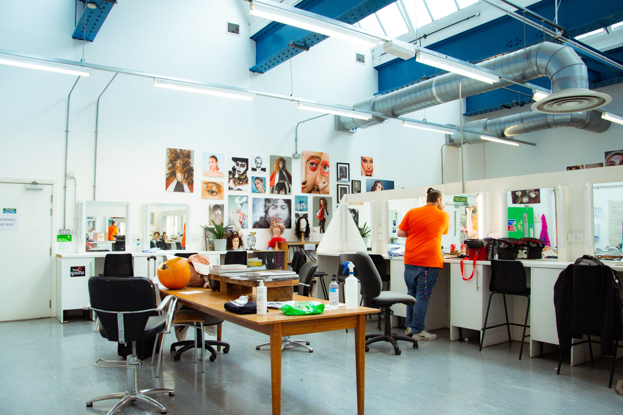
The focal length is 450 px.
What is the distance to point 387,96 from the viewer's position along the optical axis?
8.78 meters

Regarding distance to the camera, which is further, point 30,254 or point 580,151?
point 580,151

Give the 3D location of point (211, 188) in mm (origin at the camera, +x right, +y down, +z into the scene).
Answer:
(-1857, -353, 8422)

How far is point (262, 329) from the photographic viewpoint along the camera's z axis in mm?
2732

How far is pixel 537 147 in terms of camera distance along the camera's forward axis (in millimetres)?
10805

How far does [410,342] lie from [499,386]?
5.27 ft

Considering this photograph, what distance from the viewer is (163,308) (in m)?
3.69

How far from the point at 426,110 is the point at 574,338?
303 inches

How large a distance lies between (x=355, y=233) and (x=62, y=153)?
487 cm

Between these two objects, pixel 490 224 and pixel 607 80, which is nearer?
pixel 490 224

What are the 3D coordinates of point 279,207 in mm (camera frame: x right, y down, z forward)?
(-659, 0, 9188)

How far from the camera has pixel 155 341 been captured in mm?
4520

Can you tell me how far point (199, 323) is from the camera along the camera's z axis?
439 cm

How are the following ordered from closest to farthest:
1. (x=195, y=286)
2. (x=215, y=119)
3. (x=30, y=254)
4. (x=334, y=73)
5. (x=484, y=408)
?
(x=484, y=408) → (x=195, y=286) → (x=30, y=254) → (x=215, y=119) → (x=334, y=73)

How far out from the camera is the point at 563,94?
169 inches

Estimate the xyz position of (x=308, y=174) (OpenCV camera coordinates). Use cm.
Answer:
(-6, -70, 956)

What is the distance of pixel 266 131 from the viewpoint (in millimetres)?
9109

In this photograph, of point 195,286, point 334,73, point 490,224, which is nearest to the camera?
point 195,286

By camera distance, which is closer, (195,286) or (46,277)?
(195,286)

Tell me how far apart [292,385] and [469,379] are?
152 cm

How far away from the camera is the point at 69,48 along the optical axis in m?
7.30

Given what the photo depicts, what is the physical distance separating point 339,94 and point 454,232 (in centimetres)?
498

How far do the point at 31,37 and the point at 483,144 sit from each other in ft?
33.3
